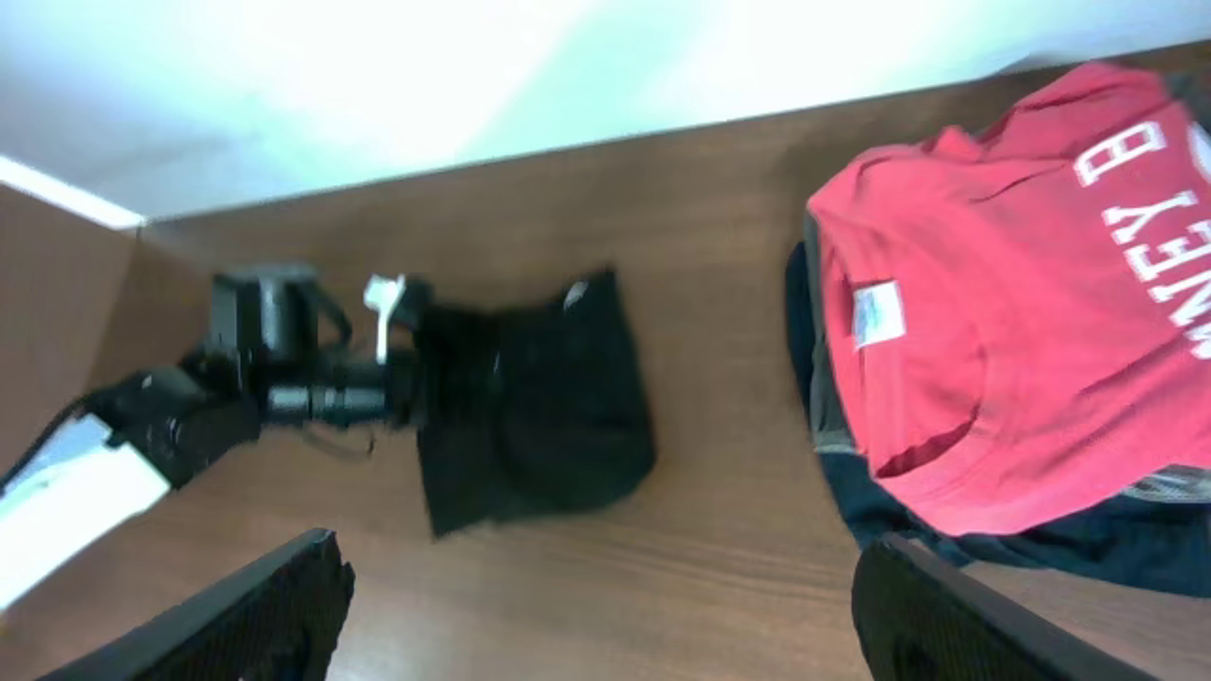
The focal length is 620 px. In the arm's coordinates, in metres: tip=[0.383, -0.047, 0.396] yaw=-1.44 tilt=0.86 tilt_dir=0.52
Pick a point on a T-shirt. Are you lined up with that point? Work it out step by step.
T-shirt: at (1015, 239)
Going straight down, the gripper lands at: (828, 563)
Gap right in the picture: about 0.135 m
Gap up in the picture: about 0.182 m
Picture right, in the arm's axes = (cos(yaw), sin(yaw)) = (cos(-1.44), sin(-1.44)) = (0.130, -0.991)
Picture up, in the arm's axes = (-sin(yaw), cos(yaw)) = (0.991, 0.130)
Move = gap right * picture right + gap up * picture up = 0.135 * (0.130, -0.991) + 0.182 * (0.991, 0.130) = (0.198, -0.110) m
Goal = tip + move = (0.383, -0.047) + (0.198, -0.110) = (0.581, -0.157) m
Distance to move = sqrt(0.198^2 + (-0.110)^2) = 0.227 m
Lined up (within 0.02 m)? 0.227 >= 0.02, so no
